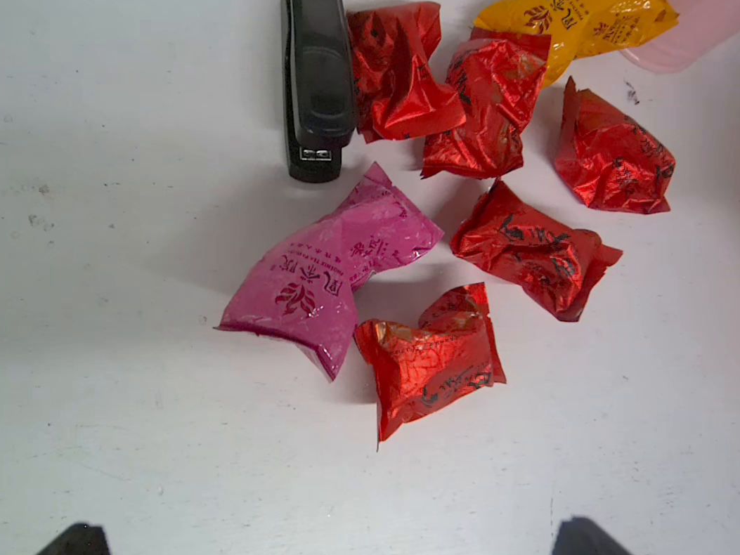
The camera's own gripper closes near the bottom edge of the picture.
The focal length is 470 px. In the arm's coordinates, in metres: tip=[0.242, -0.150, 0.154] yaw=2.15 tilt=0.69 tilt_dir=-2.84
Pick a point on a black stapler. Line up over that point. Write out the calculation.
Black stapler: at (316, 71)
Where the gripper would land: (272, 441)
Offset right in the image ≈ 0.013 m
Offset up in the image ≈ 0.164 m
Image right, in the arm's axes = (cos(yaw), sin(yaw)) = (cos(2.15), sin(2.15)) = (-0.547, 0.837)
Image up, in the arm's axes = (-sin(yaw), cos(yaw)) = (-0.837, -0.547)
Move = offset right · image right + offset up · image up = 0.013 · (-0.547, 0.837) + 0.164 · (-0.837, -0.547) = (-0.144, -0.079) m
Goal = tip + move = (0.242, -0.150) + (-0.144, -0.079) = (0.098, -0.229) m
Distance to move = √((-0.144)² + (-0.079)²) = 0.164 m
Lined up to begin with (within 0.02 m)? 0.164 ≥ 0.02, so no
